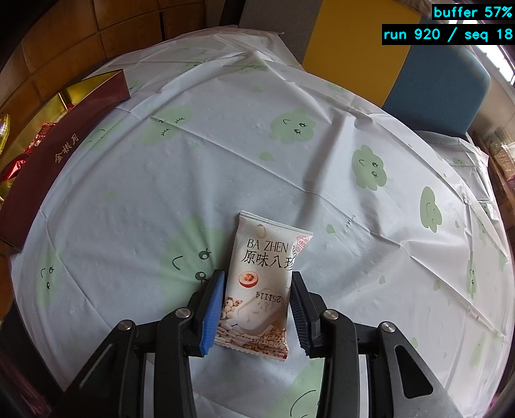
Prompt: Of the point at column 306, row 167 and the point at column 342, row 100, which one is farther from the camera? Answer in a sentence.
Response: Looking at the point at column 342, row 100 and the point at column 306, row 167, the one further back is the point at column 342, row 100.

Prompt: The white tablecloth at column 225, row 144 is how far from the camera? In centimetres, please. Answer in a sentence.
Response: The distance between the lens and the white tablecloth at column 225, row 144 is 16.5 cm.

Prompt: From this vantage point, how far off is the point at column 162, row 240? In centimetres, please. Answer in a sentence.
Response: The z-distance from the camera to the point at column 162, row 240 is 12.5 cm.

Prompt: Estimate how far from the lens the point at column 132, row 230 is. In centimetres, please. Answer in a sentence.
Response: From the viewpoint of this photo, the point at column 132, row 230 is 12.5 cm away.

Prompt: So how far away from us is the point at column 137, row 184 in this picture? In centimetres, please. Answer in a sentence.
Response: The depth of the point at column 137, row 184 is 14.1 cm.

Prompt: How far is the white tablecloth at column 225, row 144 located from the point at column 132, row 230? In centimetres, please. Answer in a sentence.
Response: The segment joining the white tablecloth at column 225, row 144 and the point at column 132, row 230 has a length of 10.6 cm.

